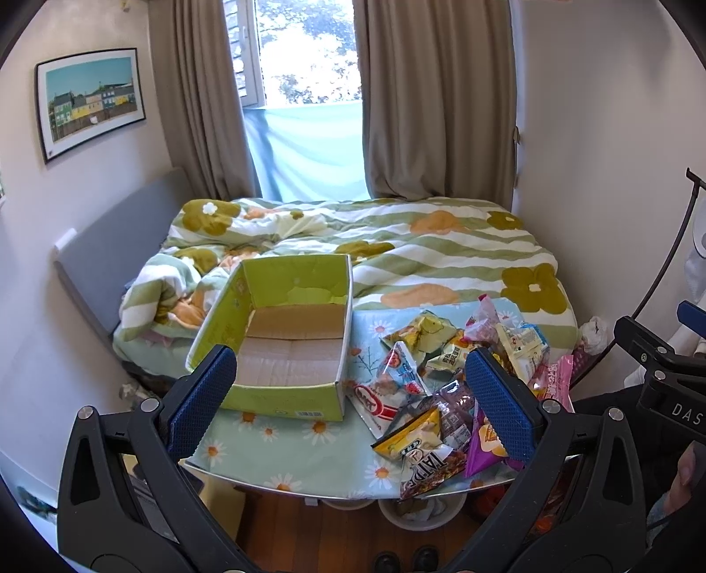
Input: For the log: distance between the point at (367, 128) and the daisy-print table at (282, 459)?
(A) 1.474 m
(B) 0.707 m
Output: A
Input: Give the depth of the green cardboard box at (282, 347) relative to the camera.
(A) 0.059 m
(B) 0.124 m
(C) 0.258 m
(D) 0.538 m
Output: D
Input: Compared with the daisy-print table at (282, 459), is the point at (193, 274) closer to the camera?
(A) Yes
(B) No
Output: B
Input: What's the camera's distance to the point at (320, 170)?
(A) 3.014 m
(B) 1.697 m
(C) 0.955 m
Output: B
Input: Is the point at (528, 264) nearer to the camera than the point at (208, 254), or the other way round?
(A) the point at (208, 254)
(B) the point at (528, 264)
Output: B
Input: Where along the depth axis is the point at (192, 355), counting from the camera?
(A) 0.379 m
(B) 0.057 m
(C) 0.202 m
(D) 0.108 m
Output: A
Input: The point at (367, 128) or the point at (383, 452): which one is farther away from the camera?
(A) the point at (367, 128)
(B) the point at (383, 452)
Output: A
